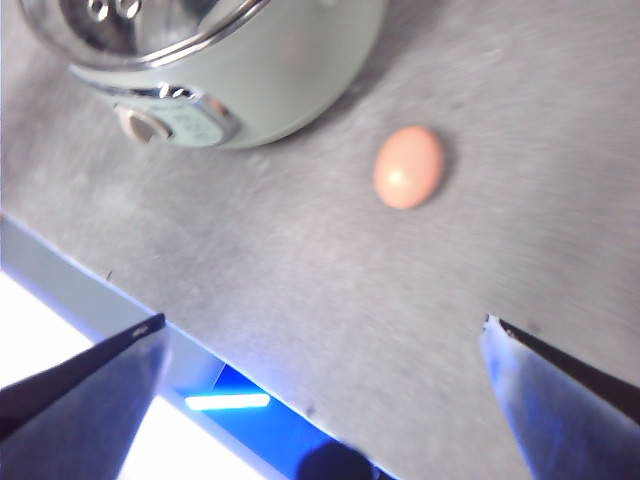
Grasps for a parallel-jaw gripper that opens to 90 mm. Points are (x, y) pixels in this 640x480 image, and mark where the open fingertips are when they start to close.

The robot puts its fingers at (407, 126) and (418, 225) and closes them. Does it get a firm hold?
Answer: Yes

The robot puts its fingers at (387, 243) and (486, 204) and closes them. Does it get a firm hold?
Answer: No

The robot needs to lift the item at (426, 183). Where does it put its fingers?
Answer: [[365, 194], [459, 154]]

